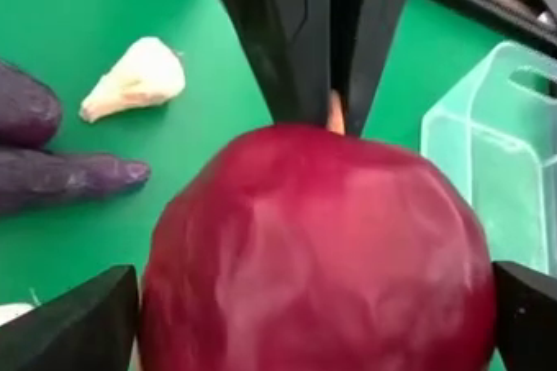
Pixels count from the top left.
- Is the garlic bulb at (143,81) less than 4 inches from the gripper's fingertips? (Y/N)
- N
